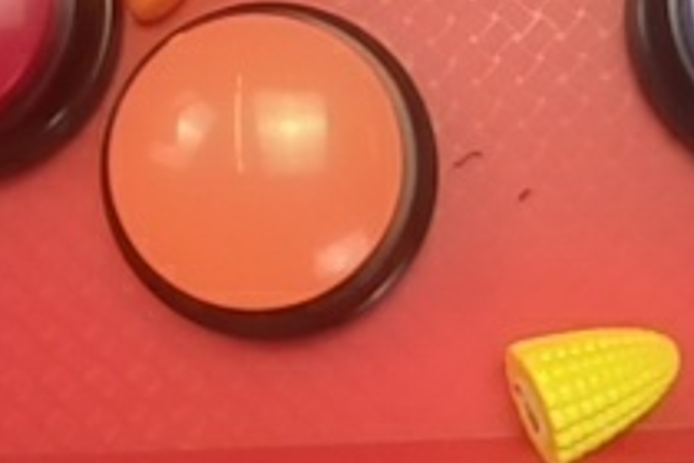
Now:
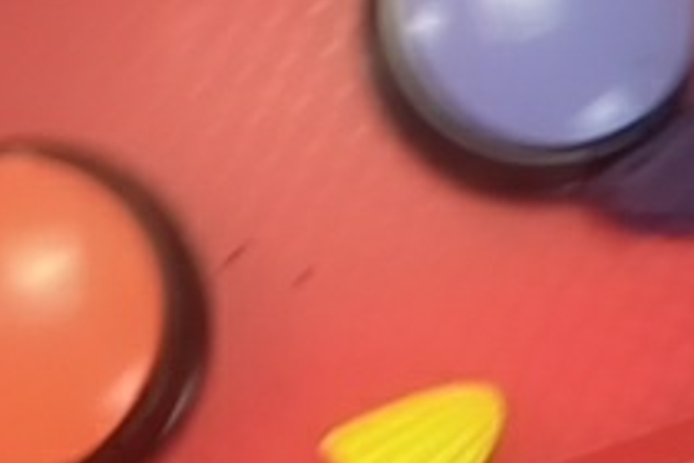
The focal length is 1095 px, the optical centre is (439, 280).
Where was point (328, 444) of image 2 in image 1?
[514, 352]
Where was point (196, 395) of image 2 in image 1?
[403, 276]
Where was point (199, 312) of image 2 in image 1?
[428, 203]
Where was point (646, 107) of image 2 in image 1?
out of view
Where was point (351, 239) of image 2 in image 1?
[575, 172]
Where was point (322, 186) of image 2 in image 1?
[560, 116]
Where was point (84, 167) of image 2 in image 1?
[357, 43]
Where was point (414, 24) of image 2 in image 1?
out of view
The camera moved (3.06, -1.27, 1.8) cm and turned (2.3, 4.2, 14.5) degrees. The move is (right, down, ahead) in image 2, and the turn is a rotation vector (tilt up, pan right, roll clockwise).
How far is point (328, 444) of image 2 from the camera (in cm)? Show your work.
Match in image 1: (514, 352)
Lens distortion: small
With the camera's turn undone = (514, 352) rotated by (-2.3, -4.2, -14.5) degrees = (456, 385)
Disparity in x = 456 - 328 = 128 px
Pixels from centre = 456 - 439 = 17 px
Depth = (focal length * move right - pixels from centre * move ahead) / disparity = (1095 * 3.06 - 17 * 1.8) / 128 = (3350.7 - 30.6) / 128 = 3320.1 / 128 = 25.9 cm
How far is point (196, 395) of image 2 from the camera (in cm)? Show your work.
Match in image 1: (403, 276)
Lens distortion: small
With the camera's turn undone = (403, 276) rotated by (-2.3, -4.2, -14.5) degrees = (329, 339)
Disparity in x = 329 - 196 = 133 px
Pixels from centre = 329 - 439 = -110 px
Depth = (focal length * move right - pixels from centre * move ahead) / disparity = (1095 * 3.06 - (-110) * 1.8) / 133 = (3350.7 - (-198)) / 133 = 3548.7 / 133 = 26.7 cm
